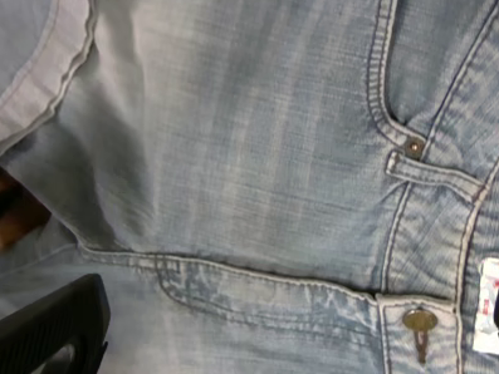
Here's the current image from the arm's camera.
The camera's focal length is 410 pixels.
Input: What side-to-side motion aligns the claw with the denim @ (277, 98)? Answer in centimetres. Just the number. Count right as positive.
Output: -2.1
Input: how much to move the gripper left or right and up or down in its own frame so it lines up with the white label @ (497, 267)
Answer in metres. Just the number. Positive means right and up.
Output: (+0.098, -0.076)
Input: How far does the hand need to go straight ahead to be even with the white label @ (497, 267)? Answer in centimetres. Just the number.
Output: 9.8
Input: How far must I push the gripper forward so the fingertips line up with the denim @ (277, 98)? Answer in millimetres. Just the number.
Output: 166
